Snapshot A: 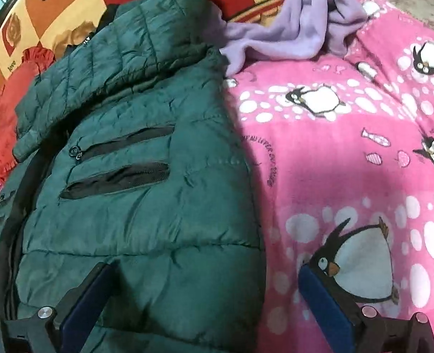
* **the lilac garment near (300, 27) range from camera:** 0.263 metres
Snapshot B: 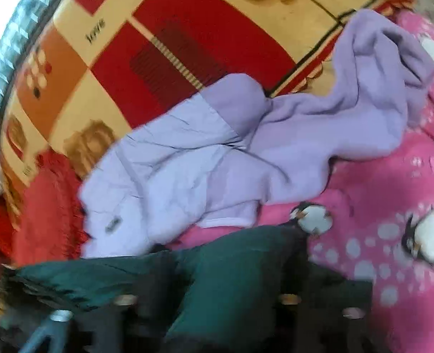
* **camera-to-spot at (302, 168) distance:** 0.216 metres
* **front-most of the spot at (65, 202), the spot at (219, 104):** the spot at (219, 104)
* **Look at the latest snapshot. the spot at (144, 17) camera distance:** 0.300 metres
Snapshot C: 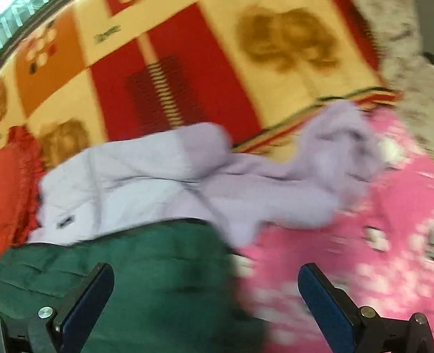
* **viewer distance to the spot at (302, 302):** 0.174 metres
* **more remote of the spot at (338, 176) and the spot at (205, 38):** the spot at (205, 38)
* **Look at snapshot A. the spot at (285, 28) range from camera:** 0.279 metres
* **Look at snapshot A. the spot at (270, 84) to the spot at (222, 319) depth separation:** 0.143 metres
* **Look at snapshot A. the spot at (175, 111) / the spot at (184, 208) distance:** 0.100 metres
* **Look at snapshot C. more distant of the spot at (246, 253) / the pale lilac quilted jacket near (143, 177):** the pale lilac quilted jacket near (143, 177)
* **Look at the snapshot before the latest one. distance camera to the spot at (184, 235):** 0.272 metres
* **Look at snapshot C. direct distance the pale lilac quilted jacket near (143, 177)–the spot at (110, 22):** 0.351 metres
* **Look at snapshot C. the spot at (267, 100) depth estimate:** 0.337 metres
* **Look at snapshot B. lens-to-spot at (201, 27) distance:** 0.288 metres
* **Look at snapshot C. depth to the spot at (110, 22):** 0.343 metres
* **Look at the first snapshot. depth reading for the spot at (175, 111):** 0.177 metres
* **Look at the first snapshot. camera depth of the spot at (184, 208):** 0.110 metres
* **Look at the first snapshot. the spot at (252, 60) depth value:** 0.269 metres
